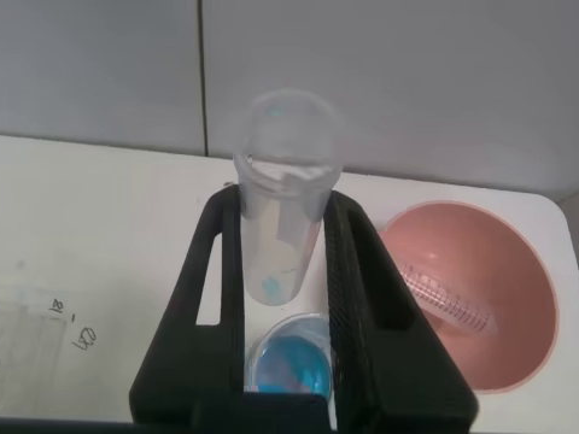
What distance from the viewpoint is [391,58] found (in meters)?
0.29

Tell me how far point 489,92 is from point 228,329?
31.1cm

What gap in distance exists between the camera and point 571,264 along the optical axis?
0.43m

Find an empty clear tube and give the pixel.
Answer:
(450,300)

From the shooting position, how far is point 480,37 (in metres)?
0.27

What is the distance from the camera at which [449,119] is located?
1.143ft

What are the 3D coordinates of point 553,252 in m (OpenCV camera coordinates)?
(0.269, 0.037, 0.428)

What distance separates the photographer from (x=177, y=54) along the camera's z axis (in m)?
0.28

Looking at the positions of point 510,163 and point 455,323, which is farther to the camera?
point 510,163

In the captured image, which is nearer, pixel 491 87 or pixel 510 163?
pixel 491 87

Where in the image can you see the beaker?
(287, 364)

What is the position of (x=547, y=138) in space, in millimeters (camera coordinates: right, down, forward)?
(224, -69, 366)

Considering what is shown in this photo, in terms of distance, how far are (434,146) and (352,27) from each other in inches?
6.49

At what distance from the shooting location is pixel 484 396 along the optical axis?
357 millimetres

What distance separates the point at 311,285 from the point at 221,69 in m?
0.20

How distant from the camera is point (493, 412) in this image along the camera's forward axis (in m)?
0.35

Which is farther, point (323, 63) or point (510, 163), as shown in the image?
point (510, 163)

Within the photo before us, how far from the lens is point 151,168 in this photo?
0.39 m

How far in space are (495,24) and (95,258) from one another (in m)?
0.36
